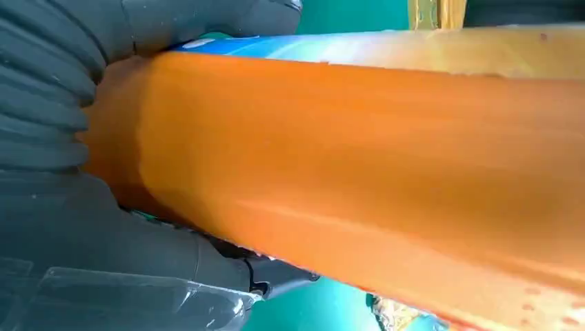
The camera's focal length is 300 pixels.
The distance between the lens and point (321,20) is 21.0 centimetres.
